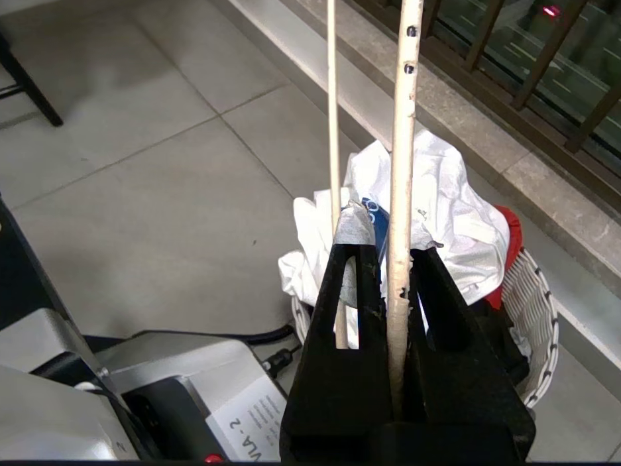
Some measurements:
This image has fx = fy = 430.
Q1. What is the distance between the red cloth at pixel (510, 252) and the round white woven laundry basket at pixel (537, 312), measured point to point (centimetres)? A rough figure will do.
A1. 9 centimetres

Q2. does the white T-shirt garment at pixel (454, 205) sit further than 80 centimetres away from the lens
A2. no

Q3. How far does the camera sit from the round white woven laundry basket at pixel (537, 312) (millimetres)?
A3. 587 millimetres

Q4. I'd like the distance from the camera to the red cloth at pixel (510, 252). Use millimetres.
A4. 599 millimetres

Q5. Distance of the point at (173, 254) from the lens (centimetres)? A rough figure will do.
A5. 98 centimetres

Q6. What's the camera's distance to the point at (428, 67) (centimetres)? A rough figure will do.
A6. 89 centimetres

